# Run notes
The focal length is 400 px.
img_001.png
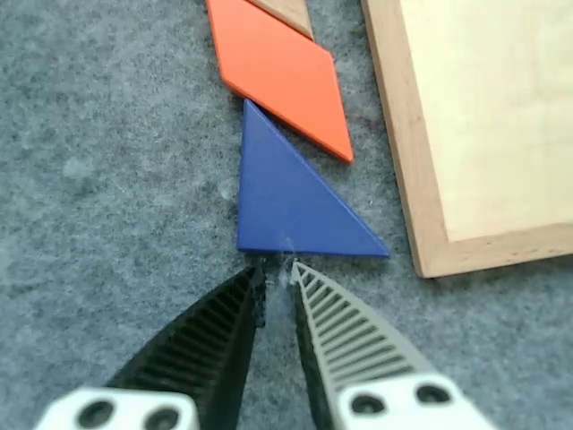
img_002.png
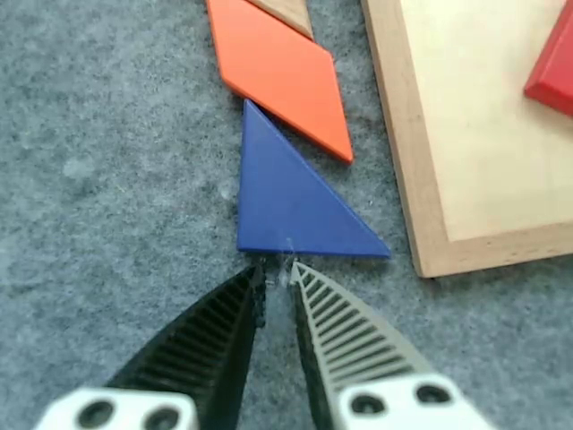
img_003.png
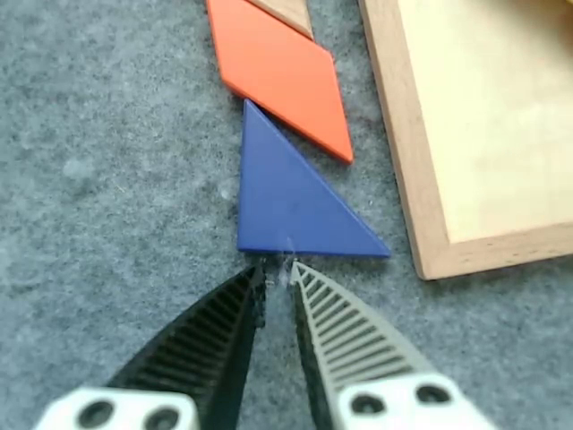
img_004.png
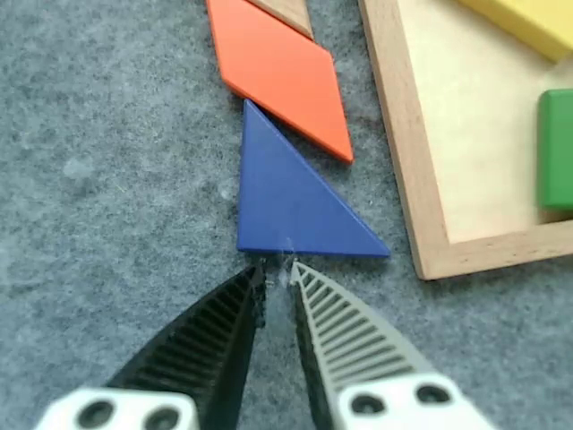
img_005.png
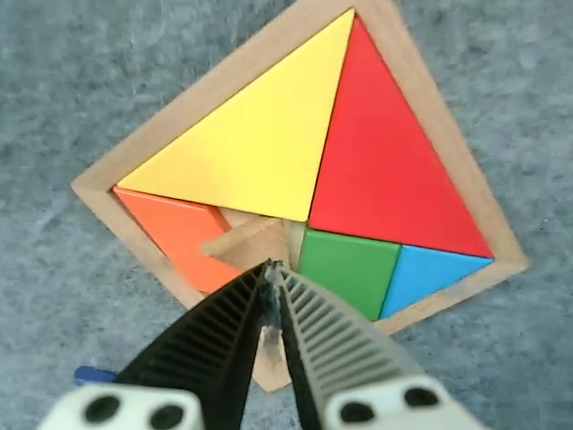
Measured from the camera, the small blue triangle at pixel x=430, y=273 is 15.1 centimetres away.
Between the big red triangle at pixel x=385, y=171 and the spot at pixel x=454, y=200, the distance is 2.6 centimetres.
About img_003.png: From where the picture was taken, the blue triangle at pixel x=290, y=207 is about 12.3 centimetres away.
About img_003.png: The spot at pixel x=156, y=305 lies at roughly 13.3 centimetres from the camera.
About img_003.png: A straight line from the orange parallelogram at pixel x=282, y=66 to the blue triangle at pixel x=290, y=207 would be 4.4 centimetres long.
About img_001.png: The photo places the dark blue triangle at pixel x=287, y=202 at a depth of 12.3 centimetres.
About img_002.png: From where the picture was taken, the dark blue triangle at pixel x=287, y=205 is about 12.3 centimetres away.
